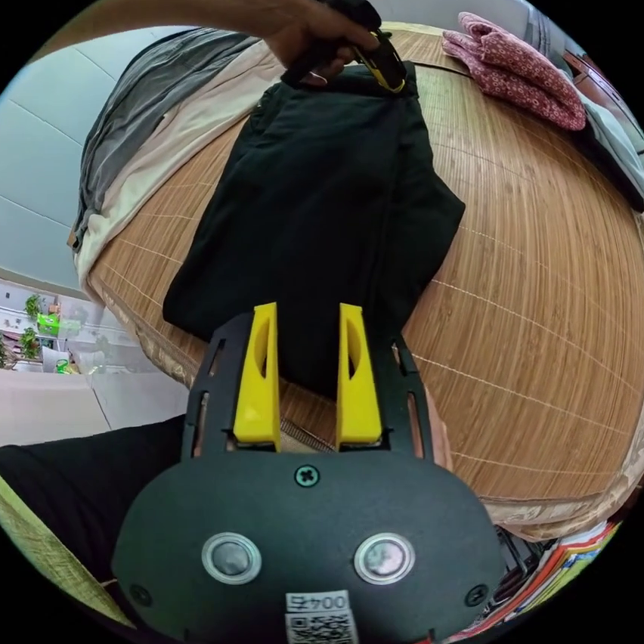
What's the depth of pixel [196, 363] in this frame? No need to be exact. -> 19 centimetres
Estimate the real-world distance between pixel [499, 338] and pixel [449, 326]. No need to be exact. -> 5 centimetres
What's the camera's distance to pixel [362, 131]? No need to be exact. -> 17 centimetres
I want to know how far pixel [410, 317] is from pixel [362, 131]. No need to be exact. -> 20 centimetres
